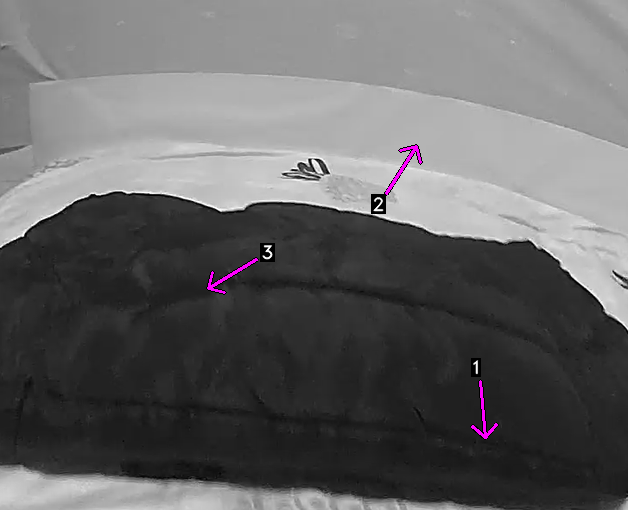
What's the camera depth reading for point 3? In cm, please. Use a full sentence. Point 3 appears at a camera distance of 30.3 centimeters.
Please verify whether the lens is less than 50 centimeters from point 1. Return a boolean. True
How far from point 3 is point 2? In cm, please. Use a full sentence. Point 2 and point 3 sit about 67.0 centimeters from each other.
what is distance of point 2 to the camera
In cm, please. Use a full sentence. The estimated depth of point 2 from the camera is 89.4 centimeters.
